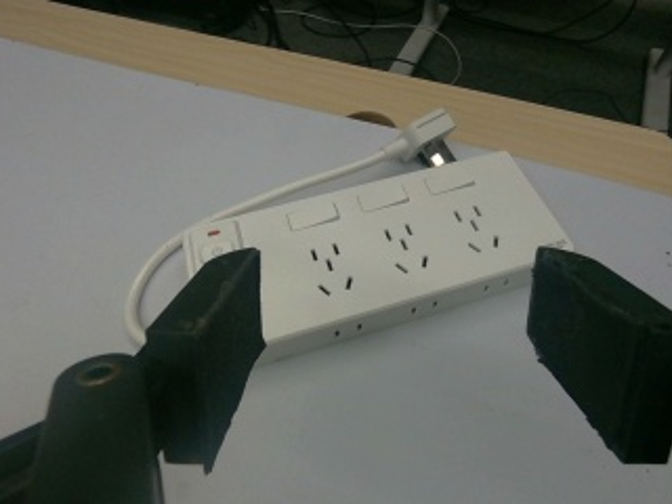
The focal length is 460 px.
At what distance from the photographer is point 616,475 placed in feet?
0.690

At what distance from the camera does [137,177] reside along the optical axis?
333 mm

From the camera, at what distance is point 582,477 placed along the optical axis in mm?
211

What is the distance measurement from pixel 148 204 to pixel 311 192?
0.369ft

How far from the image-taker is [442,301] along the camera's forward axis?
0.823ft

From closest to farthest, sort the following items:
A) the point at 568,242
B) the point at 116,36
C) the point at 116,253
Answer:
the point at 568,242
the point at 116,253
the point at 116,36

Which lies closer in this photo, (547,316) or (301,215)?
(547,316)

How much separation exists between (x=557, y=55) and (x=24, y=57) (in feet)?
5.096

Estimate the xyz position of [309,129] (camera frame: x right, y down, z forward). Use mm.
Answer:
(-20, -95, 354)

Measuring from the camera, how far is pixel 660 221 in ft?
0.959

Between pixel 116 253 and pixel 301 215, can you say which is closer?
pixel 301 215

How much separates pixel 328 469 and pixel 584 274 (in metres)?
0.176

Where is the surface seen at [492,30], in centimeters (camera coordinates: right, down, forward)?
(55.3, -78.3, 158.1)

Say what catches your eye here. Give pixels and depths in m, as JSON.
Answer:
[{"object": "flat plug", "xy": [425, 139], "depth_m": 0.298}]

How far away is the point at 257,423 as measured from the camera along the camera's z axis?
232mm

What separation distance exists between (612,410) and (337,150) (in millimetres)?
290

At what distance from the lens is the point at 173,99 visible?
0.382 metres

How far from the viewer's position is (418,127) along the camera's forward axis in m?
0.298
